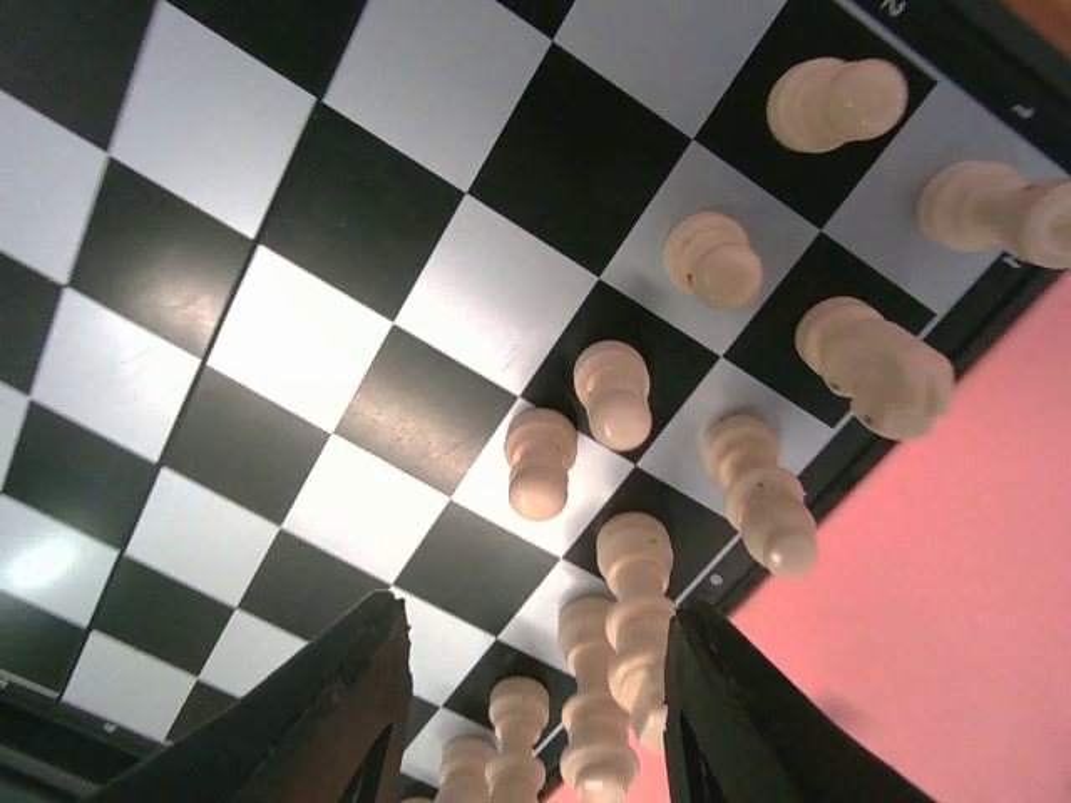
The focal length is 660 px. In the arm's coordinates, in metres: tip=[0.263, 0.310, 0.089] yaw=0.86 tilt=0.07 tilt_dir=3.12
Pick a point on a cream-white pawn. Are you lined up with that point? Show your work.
Cream-white pawn: pixel (976, 208)
Spot straight below the gripper: (551, 517)
Gap right in the image ≈ 0.073 m
Gap up in the image ≈ 0.055 m
Image right, in the arm's axes = (cos(yaw), sin(yaw)) = (cos(0.86), sin(0.86)) = (0.652, 0.758)
Image up, in the arm's axes = (-sin(yaw), cos(yaw)) = (-0.758, 0.652)
Move = gap right × image right + gap up × image up = 0.073 × (0.652, 0.758) + 0.055 × (-0.758, 0.652) = (0.006, 0.091) m
New position = tip + move = (0.263, 0.310) + (0.006, 0.091) = (0.269, 0.401) m
Length of the move = √(0.006² + 0.091²) = 0.091 m
Lined up (within 0.02 m)? 0.091 ≥ 0.02, so no
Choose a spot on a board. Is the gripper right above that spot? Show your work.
Board: pixel (322, 238)
Spot straight below the gripper: (551, 517)
Gap right in the image ≈ -0.048 m
Gap up in the image ≈ 0.047 m
Image right, in the arm's axes = (cos(yaw), sin(yaw)) = (cos(0.86), sin(0.86)) = (0.652, 0.758)
Image up, in the arm's axes = (-sin(yaw), cos(yaw)) = (-0.758, 0.652)
Move = gap right × image right + gap up × image up = -0.048 × (0.652, 0.758) + 0.047 × (-0.758, 0.652) = (-0.067, -0.006) m
New position = tip + move = (0.263, 0.310) + (-0.067, -0.006) = (0.196, 0.304) m
Length of the move = √((-0.067)² + (-0.006)²) = 0.067 m
Lined up (within 0.02 m)? 0.067 ≥ 0.02, so no
